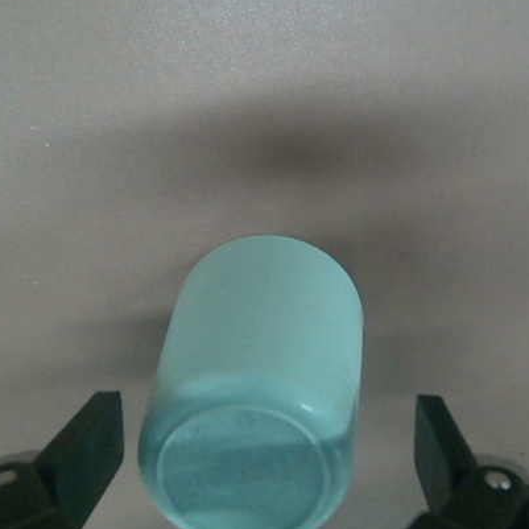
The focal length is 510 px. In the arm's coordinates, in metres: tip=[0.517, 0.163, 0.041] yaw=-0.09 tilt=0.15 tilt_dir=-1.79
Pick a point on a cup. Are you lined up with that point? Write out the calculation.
Cup: at (260, 367)
Going straight down, the gripper lands at: (274, 408)
Gap right in the picture ≈ -0.001 m
Gap up in the picture ≈ 0.032 m
Picture right, in the arm's axes = (cos(yaw), sin(yaw)) = (cos(-0.09), sin(-0.09)) = (0.996, -0.090)
Picture up, in the arm's axes = (-sin(yaw), cos(yaw)) = (0.090, 0.996)
Move = gap right × picture right + gap up × picture up = -0.001 × (0.996, -0.090) + 0.032 × (0.090, 0.996) = (0.002, 0.032) m
Goal = tip + move = (0.517, 0.163) + (0.002, 0.032) = (0.519, 0.195) m
Distance to move = √(0.002² + 0.032²) = 0.032 m
Lined up (within 0.02 m)? 0.032 ≥ 0.02, so no
